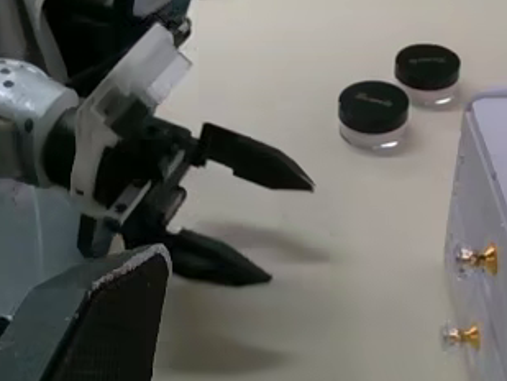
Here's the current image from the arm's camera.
- After rotating the image 360 degrees, is the round black-lidded compact on the left or right of the knob?
1. left
2. right
- 1.
- With equal real widths, which would appear narrower in the image: the knob or the round black-lidded compact?
1. the knob
2. the round black-lidded compact
- 2.
- If the arm must approach the knob from the side without crossing over the round black-lidded compact in the image, should it come from the right or left?
1. left
2. right
- 2.
- A horizontal line sweeps down the photo from the top edge. Which of the knob or the round black-lidded compact does it touch first?
1. the round black-lidded compact
2. the knob
- 1.
